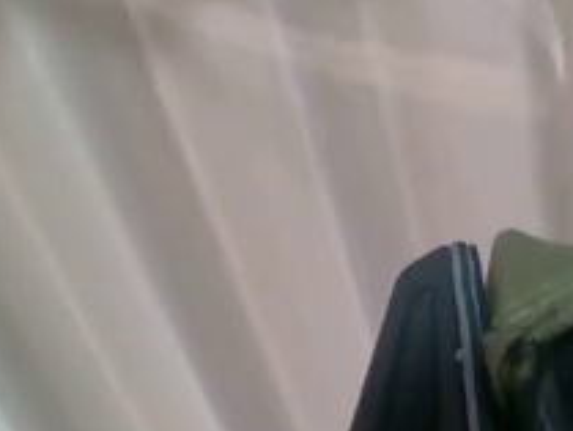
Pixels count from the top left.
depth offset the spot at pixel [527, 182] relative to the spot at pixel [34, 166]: 14.0 centimeters.
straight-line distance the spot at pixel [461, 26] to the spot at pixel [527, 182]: 18.9 centimeters.
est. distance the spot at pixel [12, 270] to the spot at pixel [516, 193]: 51.0 centimeters.
